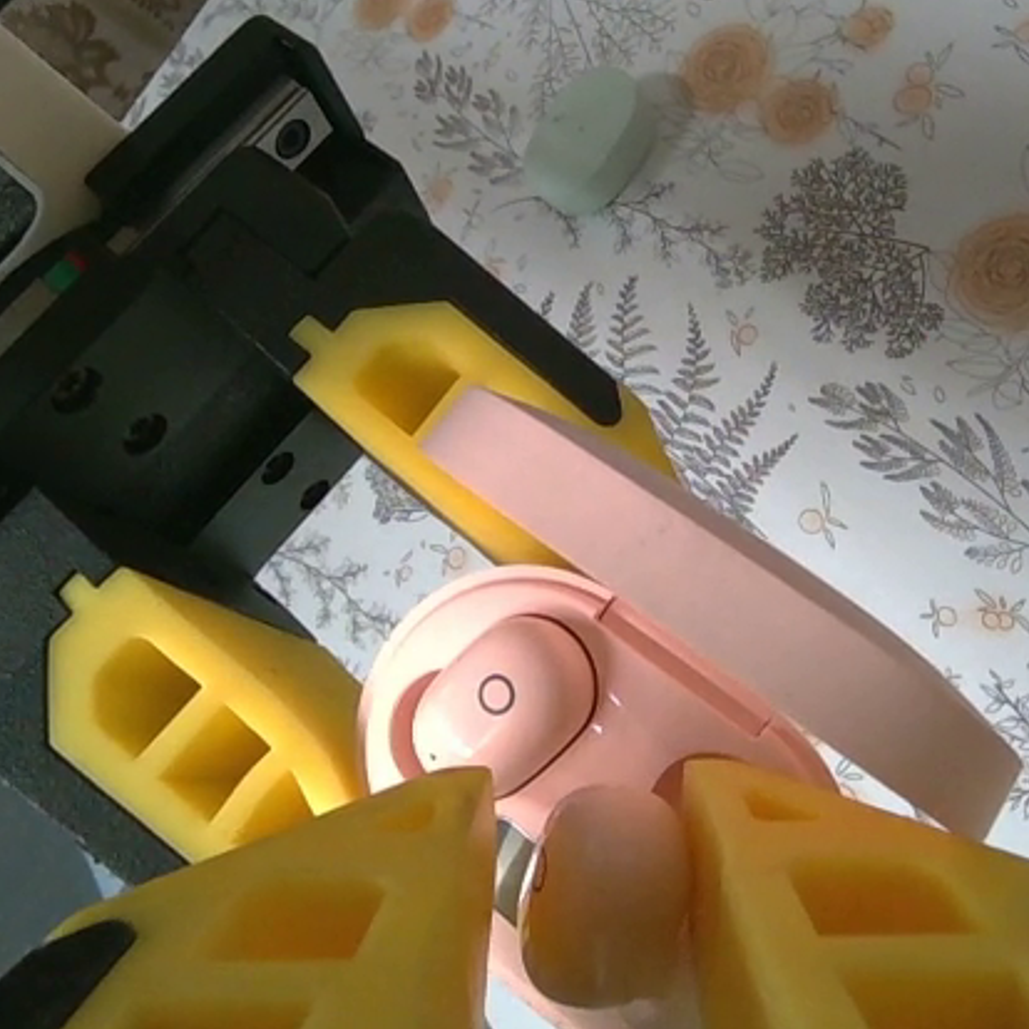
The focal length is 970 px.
(1) Does nudging the lid toward the right edge of the picture mean closing in on the seated earbud near (490, 702) sideways?
Solution: no
(2) If you cropped inward from the right edge of this photo, which would be cut off first, the seated earbud near (490, 702) or the lid?
Solution: the lid
